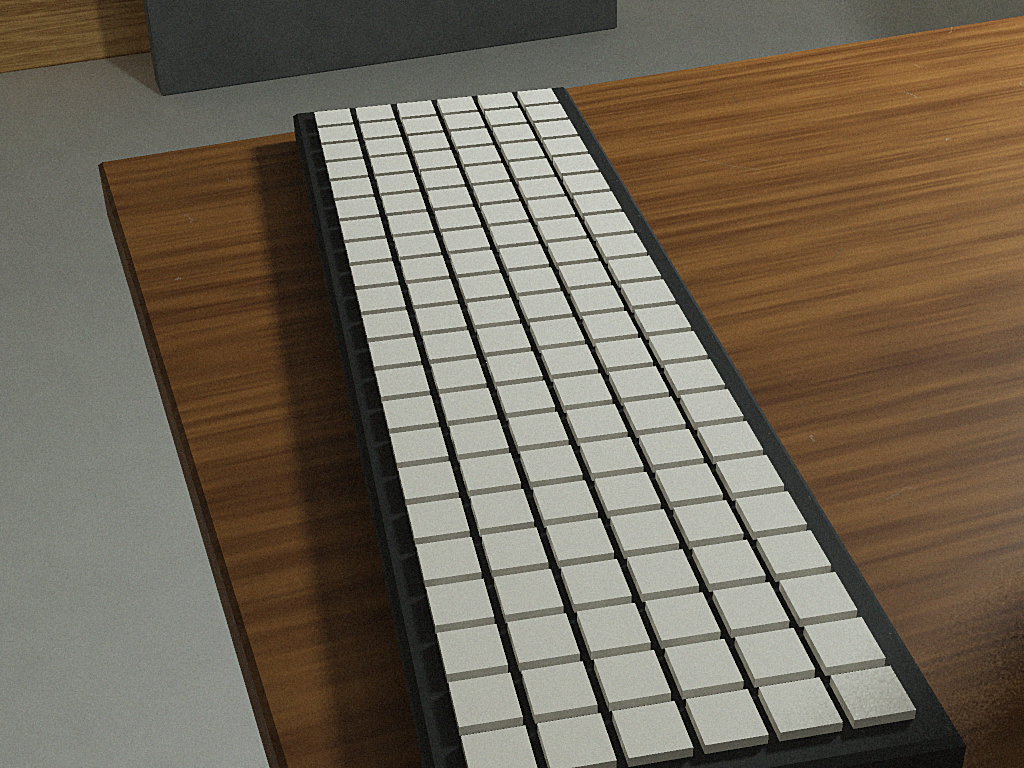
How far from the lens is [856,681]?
38.9 centimetres

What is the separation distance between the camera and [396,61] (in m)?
2.932

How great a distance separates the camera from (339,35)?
286.4cm

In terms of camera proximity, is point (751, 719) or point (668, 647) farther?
point (668, 647)

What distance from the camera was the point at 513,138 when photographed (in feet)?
2.216

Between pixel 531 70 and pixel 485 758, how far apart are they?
102.18 inches

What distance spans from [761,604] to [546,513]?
2.78 inches

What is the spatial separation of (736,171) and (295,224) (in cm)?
19.5

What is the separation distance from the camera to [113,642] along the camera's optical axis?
5.180 ft

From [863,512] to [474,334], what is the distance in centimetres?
15.0

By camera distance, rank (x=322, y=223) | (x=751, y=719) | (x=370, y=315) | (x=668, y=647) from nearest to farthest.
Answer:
(x=751, y=719) < (x=668, y=647) < (x=370, y=315) < (x=322, y=223)

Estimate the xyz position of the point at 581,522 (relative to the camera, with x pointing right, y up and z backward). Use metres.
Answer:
(0.020, -0.040, -0.446)

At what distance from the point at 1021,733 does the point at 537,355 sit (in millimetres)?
206

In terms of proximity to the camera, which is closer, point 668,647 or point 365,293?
point 668,647

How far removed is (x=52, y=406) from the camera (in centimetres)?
195.3

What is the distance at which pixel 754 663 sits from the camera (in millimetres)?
395

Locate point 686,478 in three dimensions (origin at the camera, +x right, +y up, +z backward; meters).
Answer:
(0.052, -0.028, -0.462)

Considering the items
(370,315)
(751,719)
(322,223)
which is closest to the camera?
(751,719)

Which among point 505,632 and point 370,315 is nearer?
point 505,632

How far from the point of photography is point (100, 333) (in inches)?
82.80

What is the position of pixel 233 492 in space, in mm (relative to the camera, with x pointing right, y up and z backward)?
(-89, -35, -491)

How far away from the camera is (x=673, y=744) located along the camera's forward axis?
37.2 centimetres
